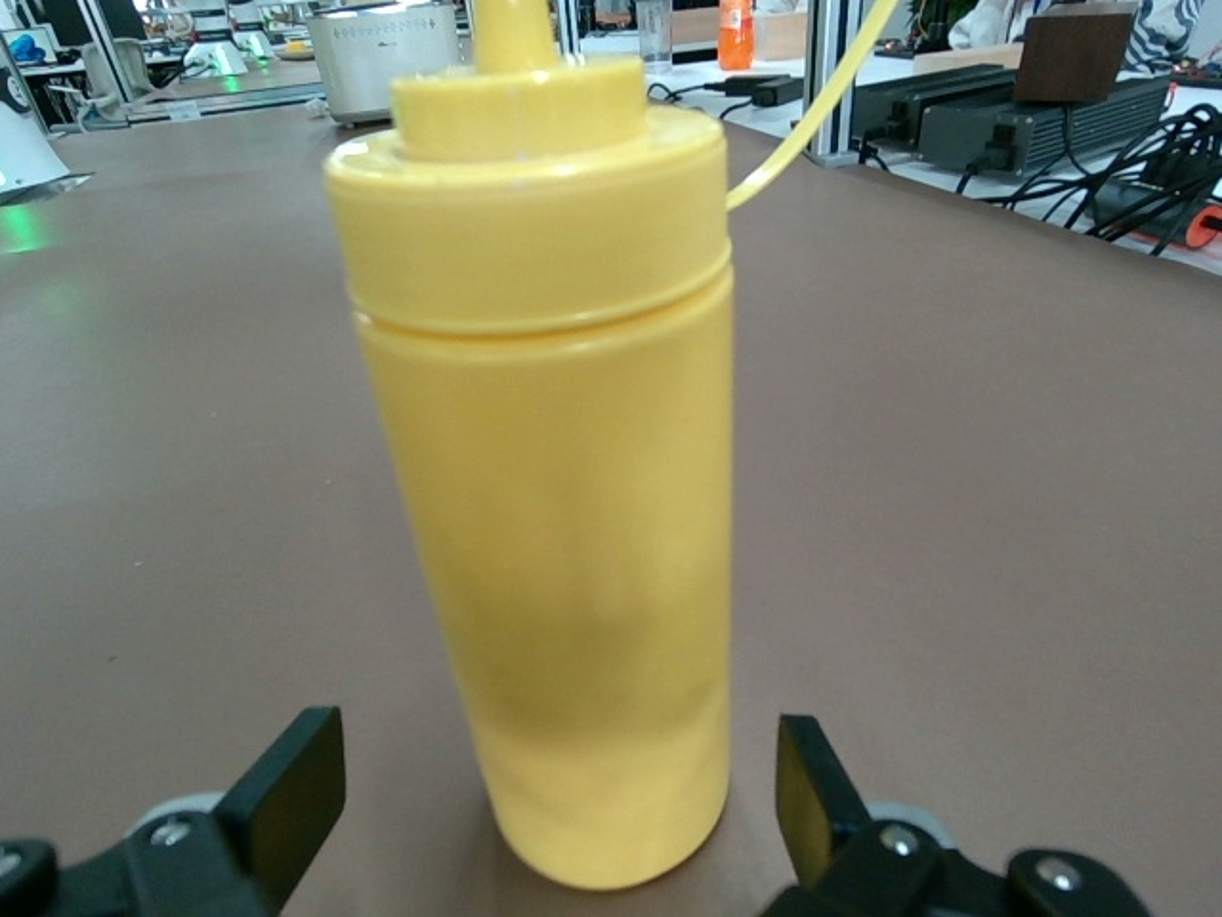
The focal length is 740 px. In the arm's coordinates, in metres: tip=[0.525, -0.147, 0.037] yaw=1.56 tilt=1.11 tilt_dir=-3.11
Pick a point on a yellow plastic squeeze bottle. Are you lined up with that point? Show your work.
Yellow plastic squeeze bottle: at (531, 224)
Spot straight below the gripper: (566, 730)
Error right in the picture: about 0.011 m, ignoring height (the point only appears left of the landing spot because of the viewpoint)
Error up in the picture: about -0.014 m, ignoring height (the point only appears above the landing spot because of the viewpoint)
Picture right, in the arm's axes = (cos(yaw), sin(yaw)) = (cos(1.56), sin(1.56)) = (0.011, 1.000)
Picture up, in the arm's axes = (-sin(yaw), cos(yaw)) = (-1.000, 0.011)
Move = error right * picture right + error up * picture up = 0.011 * (0.011, 1.000) + (-0.014) * (-1.000, 0.011) = (0.014, 0.011) m
Target = tip + move = (0.525, -0.147) + (0.014, 0.011) = (0.539, -0.136) m
Length of the move = sqrt(0.014^2 + 0.011^2) = 0.018 m
Lined up (within 0.02 m)? 0.018 < 0.02, so yes
